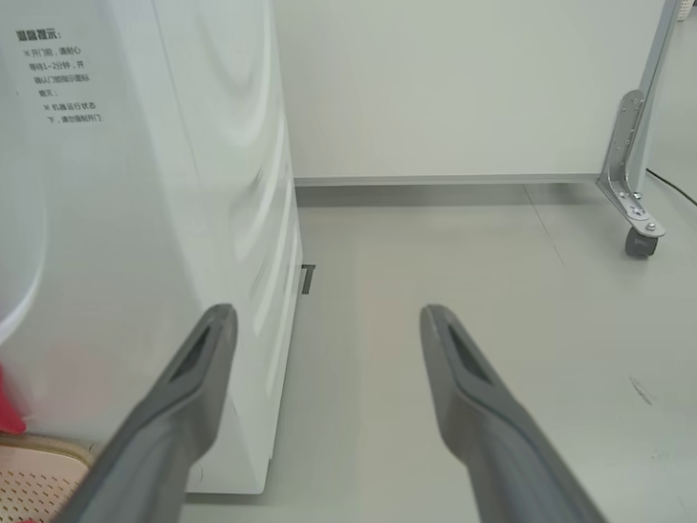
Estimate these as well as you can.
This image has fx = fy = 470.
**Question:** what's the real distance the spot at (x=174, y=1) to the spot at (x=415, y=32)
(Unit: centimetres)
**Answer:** They're about 57.1 centimetres apart.

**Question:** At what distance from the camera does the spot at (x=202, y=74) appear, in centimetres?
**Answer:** The camera is 33.1 centimetres from the spot at (x=202, y=74).

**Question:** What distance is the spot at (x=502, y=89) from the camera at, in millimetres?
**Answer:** It's about 826 millimetres away.

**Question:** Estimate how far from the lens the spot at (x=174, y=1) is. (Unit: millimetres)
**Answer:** Looks like 281 millimetres.

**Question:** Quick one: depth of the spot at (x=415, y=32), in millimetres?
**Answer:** Approximately 775 millimetres.

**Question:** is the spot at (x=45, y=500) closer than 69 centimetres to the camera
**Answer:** yes

